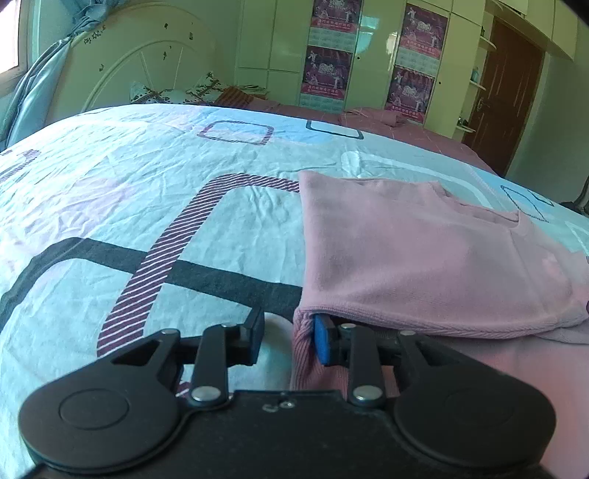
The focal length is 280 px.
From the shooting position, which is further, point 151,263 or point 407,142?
point 407,142

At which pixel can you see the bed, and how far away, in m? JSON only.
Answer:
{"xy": [110, 192], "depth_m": 0.234}

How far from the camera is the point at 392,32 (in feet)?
5.265

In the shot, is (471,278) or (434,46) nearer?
(471,278)

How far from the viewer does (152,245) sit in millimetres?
189

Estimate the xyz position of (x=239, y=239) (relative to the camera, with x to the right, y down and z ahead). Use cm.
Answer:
(-3.8, -0.9, 21.2)

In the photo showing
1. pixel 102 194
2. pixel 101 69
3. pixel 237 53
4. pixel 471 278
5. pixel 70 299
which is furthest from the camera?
pixel 237 53

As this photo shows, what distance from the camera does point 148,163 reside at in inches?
11.36

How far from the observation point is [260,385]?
0.417 feet

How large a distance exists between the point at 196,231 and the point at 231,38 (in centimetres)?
231.9

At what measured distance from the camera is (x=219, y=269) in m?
0.184

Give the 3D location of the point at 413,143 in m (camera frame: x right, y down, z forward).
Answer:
(0.693, -0.588, 1.314)

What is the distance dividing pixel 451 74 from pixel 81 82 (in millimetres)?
2611

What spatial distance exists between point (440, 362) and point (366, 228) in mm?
154

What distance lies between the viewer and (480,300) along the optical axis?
0.166 meters

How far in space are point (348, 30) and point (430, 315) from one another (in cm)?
242.8

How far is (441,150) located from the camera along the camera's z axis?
1.336 metres

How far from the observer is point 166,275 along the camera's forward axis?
0.560 ft
